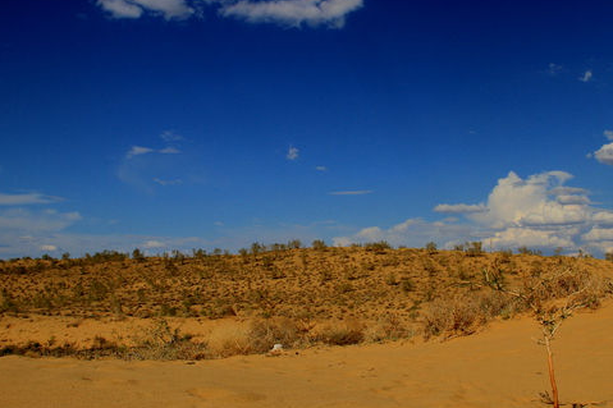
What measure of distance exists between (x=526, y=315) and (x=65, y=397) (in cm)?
923

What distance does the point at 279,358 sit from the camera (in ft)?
31.2

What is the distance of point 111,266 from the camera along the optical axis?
34.8m

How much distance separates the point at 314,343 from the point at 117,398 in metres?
7.68

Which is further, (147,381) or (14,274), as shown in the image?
(14,274)

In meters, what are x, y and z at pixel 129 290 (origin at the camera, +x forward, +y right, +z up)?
(28.04, -9.78, -4.89)

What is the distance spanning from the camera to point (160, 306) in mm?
22878

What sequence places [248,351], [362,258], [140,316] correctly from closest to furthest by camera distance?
[248,351]
[140,316]
[362,258]

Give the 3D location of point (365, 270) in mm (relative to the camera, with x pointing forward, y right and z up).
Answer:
(29294, 3667, -4107)

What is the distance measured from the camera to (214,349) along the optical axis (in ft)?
36.2

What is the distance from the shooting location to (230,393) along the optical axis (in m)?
5.18

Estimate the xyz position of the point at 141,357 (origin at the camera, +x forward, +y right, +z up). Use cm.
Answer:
(1101, -357, -337)

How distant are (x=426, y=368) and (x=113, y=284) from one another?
2615 cm

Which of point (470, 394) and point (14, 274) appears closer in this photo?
point (470, 394)

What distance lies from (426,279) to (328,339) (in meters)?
15.0

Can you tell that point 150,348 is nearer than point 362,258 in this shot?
Yes

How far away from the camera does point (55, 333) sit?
17049mm

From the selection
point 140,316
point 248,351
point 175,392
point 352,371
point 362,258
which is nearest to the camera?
point 175,392

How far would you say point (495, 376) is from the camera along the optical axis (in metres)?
6.34

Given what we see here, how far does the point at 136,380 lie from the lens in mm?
5677

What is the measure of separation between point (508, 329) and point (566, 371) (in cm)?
383

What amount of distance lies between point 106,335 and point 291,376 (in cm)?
1200

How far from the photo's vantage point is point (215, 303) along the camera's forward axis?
23154mm
